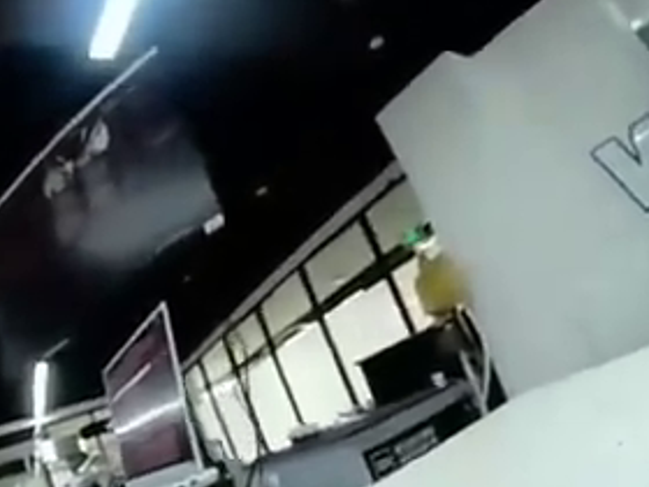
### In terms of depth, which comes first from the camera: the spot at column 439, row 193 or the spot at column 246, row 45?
The spot at column 246, row 45, it seems.

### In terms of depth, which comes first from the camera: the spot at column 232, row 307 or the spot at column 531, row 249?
The spot at column 531, row 249, it seems.

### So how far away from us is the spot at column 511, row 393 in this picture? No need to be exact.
2.8 metres, roughly.

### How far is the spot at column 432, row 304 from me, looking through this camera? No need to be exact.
Looks like 2.8 metres.

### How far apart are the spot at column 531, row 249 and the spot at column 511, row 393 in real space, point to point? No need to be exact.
Estimated: 0.9 metres.

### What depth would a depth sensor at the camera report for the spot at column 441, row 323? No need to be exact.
It's 2.8 metres away.

